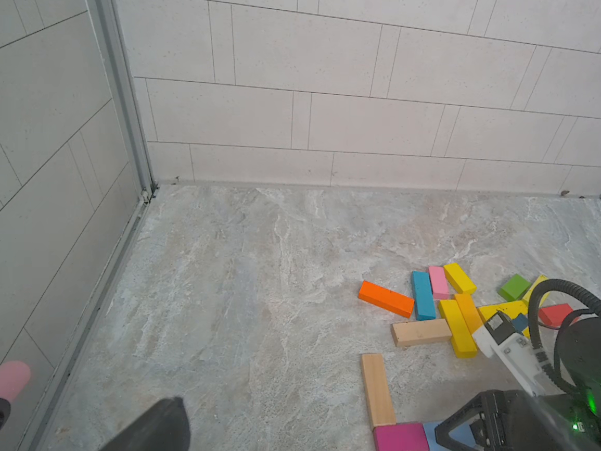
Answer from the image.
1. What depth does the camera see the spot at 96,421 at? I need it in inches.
Depth: 16.6in.
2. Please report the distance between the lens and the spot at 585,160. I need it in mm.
Roughly 782mm.
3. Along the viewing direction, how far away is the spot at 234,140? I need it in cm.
Somewhere near 72.4cm.
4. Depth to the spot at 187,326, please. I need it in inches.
Depth: 19.8in.
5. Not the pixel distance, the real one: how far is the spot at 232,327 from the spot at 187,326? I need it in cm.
Looks like 5.9cm.
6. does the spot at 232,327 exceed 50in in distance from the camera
No.
